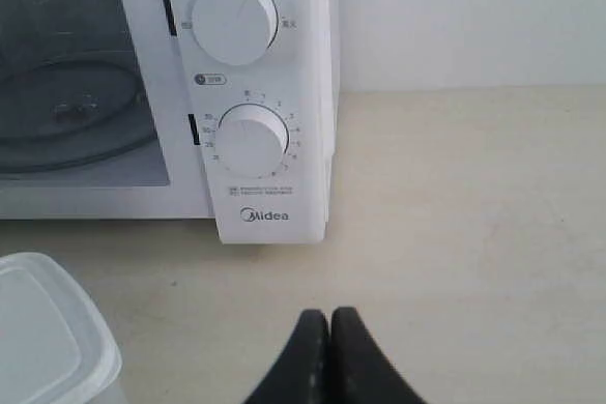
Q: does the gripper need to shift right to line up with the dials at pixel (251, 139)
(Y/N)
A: N
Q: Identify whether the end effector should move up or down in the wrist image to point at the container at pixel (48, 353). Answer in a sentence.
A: It has to go down to point at the container at pixel (48, 353).
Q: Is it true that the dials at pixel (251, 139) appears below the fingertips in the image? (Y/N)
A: N.
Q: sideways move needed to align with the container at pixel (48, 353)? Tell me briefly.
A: Looks like 0.142 m left.
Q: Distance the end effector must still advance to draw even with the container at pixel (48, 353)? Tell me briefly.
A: The container at pixel (48, 353): 0.122 m.
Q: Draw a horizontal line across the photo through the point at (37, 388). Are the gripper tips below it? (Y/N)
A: N.
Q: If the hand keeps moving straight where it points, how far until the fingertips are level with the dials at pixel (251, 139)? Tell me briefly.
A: 0.221 m ahead.
